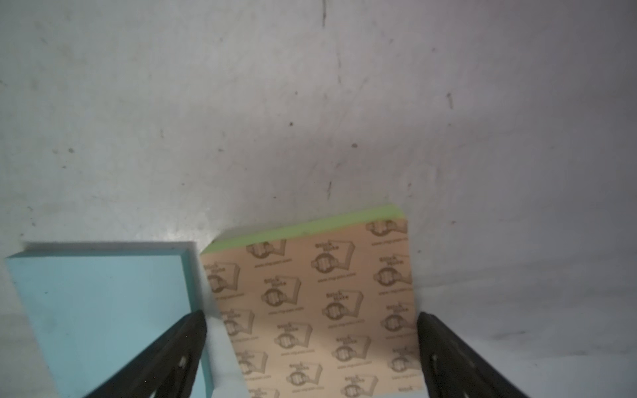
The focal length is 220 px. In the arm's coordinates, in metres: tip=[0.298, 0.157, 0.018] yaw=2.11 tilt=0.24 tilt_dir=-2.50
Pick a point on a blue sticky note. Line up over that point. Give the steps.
Blue sticky note: pixel (103, 301)
Spot straight below the gripper: (311, 326)
Offset right in the picture ≈ -0.093 m
Offset up in the picture ≈ 0.006 m
Picture right, in the arm's axes = (cos(yaw), sin(yaw)) = (cos(2.11), sin(2.11)) = (-0.513, 0.858)
Picture up, in the arm's axes = (-sin(yaw), cos(yaw)) = (-0.858, -0.513)
Move = offset right * picture right + offset up * picture up = -0.093 * (-0.513, 0.858) + 0.006 * (-0.858, -0.513) = (0.043, -0.083) m
Goal = tip + move = (0.298, 0.157) + (0.043, -0.083) = (0.341, 0.074) m
Distance to move = sqrt(0.043^2 + (-0.083)^2) = 0.093 m
Lined up already (within 0.02 m)? 0.093 >= 0.02, so no
